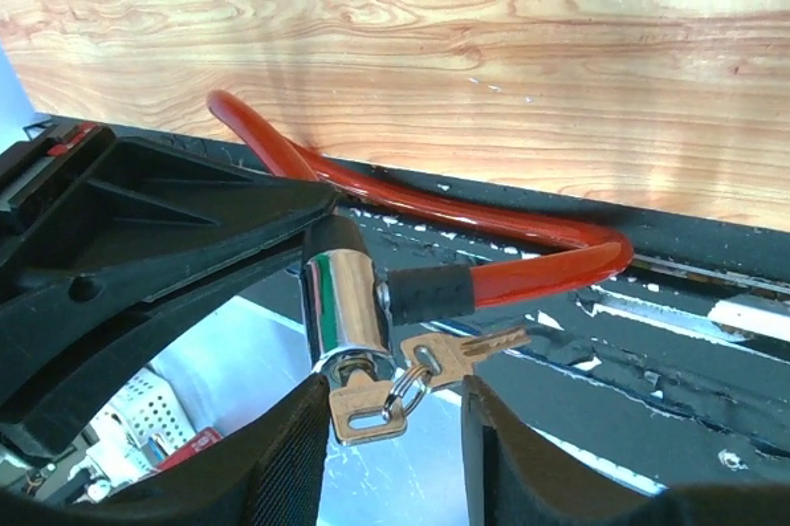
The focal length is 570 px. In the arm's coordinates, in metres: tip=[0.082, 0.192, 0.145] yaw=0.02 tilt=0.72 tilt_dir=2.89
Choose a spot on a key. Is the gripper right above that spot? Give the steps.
Key: at (367, 414)
Spot straight below the gripper: (397, 389)
Offset right in the picture ≈ 0.001 m
Offset up in the picture ≈ 0.001 m
Picture right, in the arm's axes = (cos(yaw), sin(yaw)) = (cos(0.02), sin(0.02)) = (1.000, 0.020)
Picture up, in the arm's axes = (-sin(yaw), cos(yaw)) = (-0.020, 1.000)
Move = offset right × picture right + offset up × picture up = 0.001 × (1.000, 0.020) + 0.001 × (-0.020, 1.000) = (0.001, 0.001) m
Target = tip + move = (0.082, 0.192) + (0.001, 0.001) = (0.083, 0.193) m
Length of the move = √(0.001² + 0.001²) = 0.001 m
Lined up (within 0.02 m)? 0.001 < 0.02, so yes
